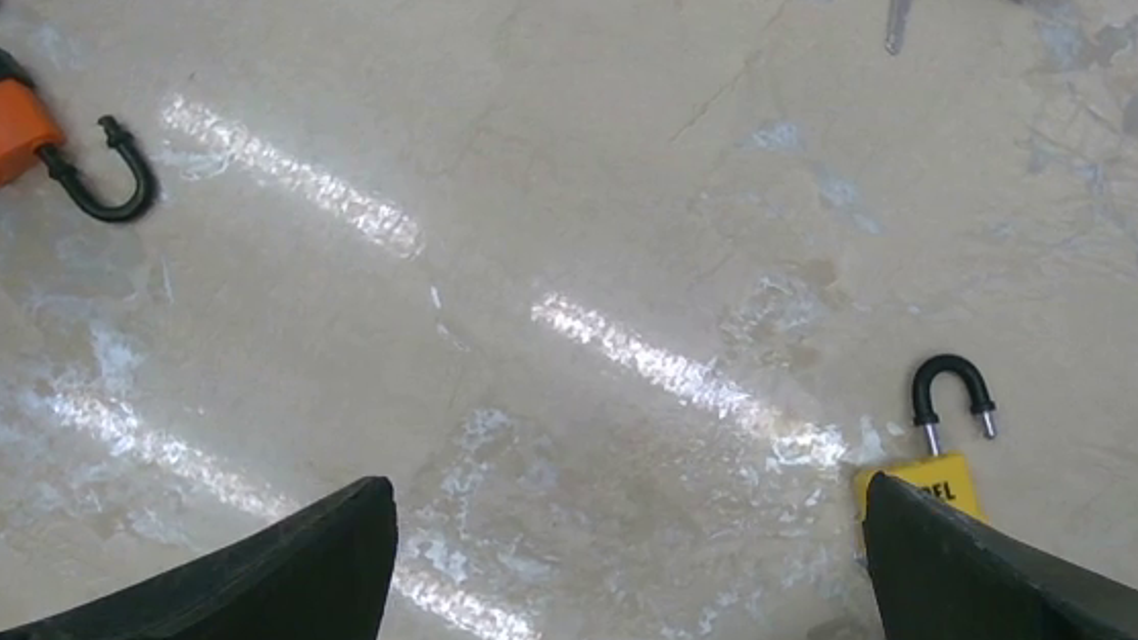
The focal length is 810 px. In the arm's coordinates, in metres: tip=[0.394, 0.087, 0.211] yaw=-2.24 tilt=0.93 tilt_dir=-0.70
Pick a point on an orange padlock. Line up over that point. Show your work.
Orange padlock: at (15, 138)
Spot straight below the gripper: (614, 464)
Error right in the image ≈ -0.239 m
Error up in the image ≈ 0.130 m
Image right, in the arm's axes = (cos(yaw), sin(yaw)) = (cos(-2.24), sin(-2.24)) = (-0.620, -0.784)
Image up, in the arm's axes = (-sin(yaw), cos(yaw)) = (0.784, -0.620)
Move = error right × image right + error up × image up = -0.239 × (-0.620, -0.784) + 0.130 × (0.784, -0.620) = (0.250, 0.107) m
New position = tip + move = (0.394, 0.087) + (0.250, 0.107) = (0.644, 0.194) m
Length of the move = √(0.250² + 0.107²) = 0.272 m
Already lined up (within 0.02 m)? 0.272 ≥ 0.02, so no
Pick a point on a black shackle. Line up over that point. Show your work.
Black shackle: at (944, 362)
Spot straight below the gripper: (614, 464)
Error right in the image ≈ 0.142 m
Error up in the image ≈ 0.043 m
Image right, in the arm's axes = (cos(yaw), sin(yaw)) = (cos(-2.24), sin(-2.24)) = (-0.620, -0.784)
Image up, in the arm's axes = (-sin(yaw), cos(yaw)) = (0.784, -0.620)
Move = error right × image right + error up × image up = 0.142 × (-0.620, -0.784) + 0.043 × (0.784, -0.620) = (-0.054, -0.138) m
New position = tip + move = (0.394, 0.087) + (-0.054, -0.138) = (0.340, -0.051) m
Length of the move = √((-0.054)² + (-0.138)²) = 0.148 m
Already lined up (within 0.02 m)? 0.148 ≥ 0.02, so no
